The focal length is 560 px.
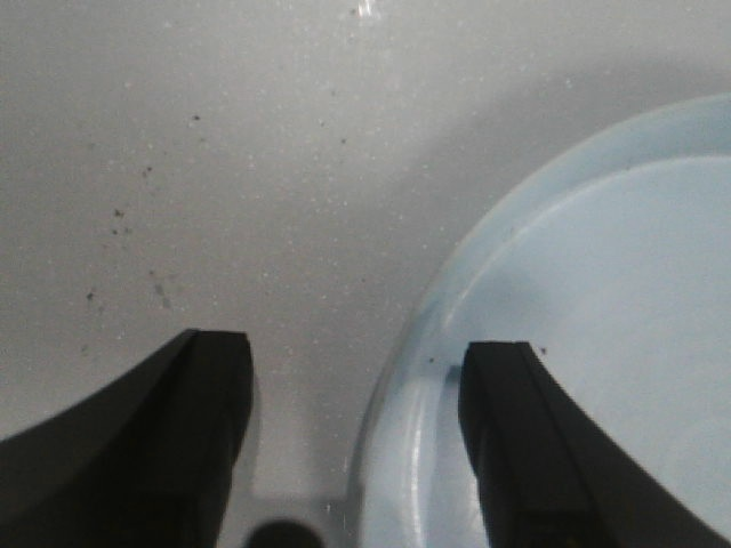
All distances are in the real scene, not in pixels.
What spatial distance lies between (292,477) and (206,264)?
55 millimetres

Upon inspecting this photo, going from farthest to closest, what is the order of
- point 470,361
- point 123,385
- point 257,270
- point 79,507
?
point 257,270
point 470,361
point 123,385
point 79,507

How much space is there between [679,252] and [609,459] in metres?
0.08

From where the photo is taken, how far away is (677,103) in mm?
137

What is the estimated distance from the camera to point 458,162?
0.439 ft

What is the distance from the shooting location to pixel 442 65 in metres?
0.13

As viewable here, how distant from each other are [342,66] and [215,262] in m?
0.06

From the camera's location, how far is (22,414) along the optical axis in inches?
5.09

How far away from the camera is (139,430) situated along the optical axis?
0.266 feet

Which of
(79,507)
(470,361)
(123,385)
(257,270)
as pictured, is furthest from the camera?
(257,270)

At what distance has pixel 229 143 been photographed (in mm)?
131

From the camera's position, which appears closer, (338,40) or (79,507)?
(79,507)

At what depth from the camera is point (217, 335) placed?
11.1 cm

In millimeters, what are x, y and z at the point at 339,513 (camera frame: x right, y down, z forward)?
(-6, 63, 134)

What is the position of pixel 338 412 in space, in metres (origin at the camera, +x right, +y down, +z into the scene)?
(-0.007, 0.039, 0.134)

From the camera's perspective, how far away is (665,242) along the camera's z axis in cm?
13.8

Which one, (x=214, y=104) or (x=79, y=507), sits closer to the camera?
(x=79, y=507)

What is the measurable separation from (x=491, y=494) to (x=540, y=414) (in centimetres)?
1.5

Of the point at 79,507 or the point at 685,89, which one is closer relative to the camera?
the point at 79,507

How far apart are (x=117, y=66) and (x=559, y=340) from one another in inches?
4.79

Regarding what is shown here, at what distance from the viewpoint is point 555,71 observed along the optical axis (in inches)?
5.31

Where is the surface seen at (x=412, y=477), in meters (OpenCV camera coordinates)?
(0.011, 0.055, 0.135)
